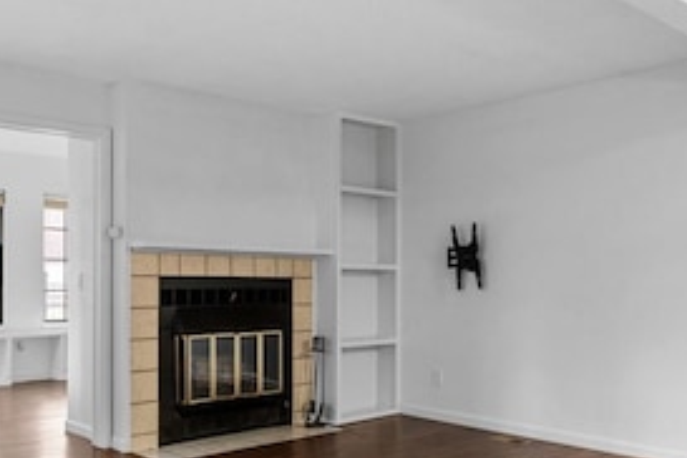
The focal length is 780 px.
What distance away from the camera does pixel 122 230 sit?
514 centimetres

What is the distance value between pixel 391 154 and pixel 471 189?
913 millimetres

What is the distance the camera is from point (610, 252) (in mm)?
5096

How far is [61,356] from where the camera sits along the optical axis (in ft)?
29.2

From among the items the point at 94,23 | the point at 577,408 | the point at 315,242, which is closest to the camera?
the point at 94,23

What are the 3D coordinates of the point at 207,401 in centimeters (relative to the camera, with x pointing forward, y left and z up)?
(546, 96, -122)

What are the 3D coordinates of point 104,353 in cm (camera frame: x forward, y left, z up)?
(514, 158, -83)

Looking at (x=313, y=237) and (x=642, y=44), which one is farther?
(x=313, y=237)

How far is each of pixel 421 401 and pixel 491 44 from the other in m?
3.01

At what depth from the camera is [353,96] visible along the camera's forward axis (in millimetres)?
5665

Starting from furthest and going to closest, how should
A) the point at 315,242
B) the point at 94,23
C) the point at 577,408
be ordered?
the point at 315,242, the point at 577,408, the point at 94,23

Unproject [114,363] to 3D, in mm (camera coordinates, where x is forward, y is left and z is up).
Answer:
(5144, 1519, -900)

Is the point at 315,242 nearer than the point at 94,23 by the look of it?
No

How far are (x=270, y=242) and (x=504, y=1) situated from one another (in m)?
2.80

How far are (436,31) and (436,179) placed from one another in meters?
2.12

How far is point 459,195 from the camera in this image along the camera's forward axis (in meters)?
6.05

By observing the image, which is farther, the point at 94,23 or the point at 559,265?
the point at 559,265

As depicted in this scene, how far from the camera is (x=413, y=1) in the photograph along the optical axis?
3.78m

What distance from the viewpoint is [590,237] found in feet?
17.1

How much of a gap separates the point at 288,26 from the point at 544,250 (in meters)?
2.45

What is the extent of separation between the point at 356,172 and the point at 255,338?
65.6 inches

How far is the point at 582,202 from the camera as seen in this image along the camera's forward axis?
5280mm

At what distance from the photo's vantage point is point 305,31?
4.23 meters
